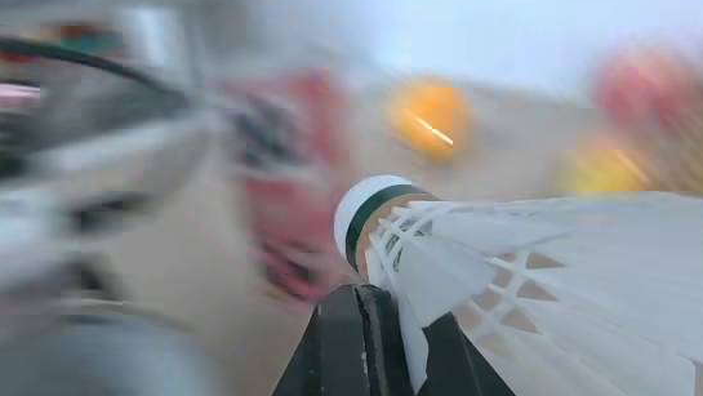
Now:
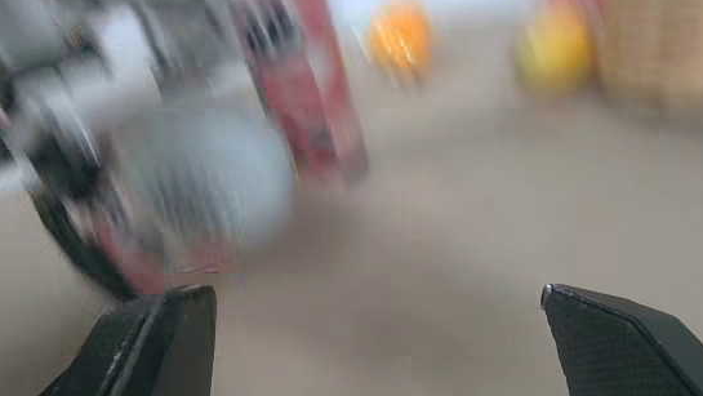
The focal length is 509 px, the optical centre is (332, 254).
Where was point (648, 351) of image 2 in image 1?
on the gripper
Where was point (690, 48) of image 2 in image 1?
out of view
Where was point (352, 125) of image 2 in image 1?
hidden
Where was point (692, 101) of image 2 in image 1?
out of view
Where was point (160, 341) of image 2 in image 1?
on the gripper
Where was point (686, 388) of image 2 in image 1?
on the gripper
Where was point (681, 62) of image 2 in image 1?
out of view
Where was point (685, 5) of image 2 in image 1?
out of view
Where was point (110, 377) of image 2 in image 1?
on the gripper
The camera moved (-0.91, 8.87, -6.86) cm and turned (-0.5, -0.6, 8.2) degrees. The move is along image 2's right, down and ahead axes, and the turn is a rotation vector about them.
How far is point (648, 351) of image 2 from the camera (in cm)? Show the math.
In image 1: it moves with the camera, so can't triangulate
Depth by eye ≈ 6.9 cm
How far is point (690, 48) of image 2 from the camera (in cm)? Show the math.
In image 1: out of view, so can't triangulate
Depth by eye ≈ 31.9 cm
